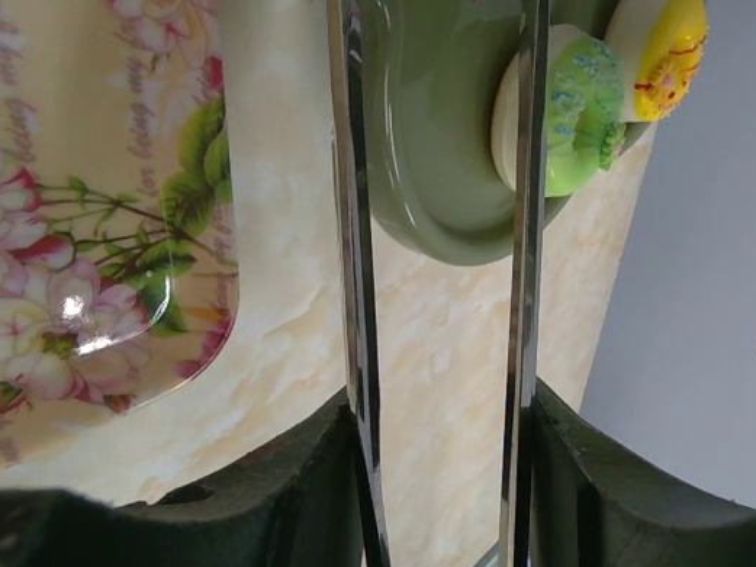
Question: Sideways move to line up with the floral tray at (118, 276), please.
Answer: 0.08 meters to the left, approximately.

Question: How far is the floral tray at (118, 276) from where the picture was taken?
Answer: 0.14 meters or so.

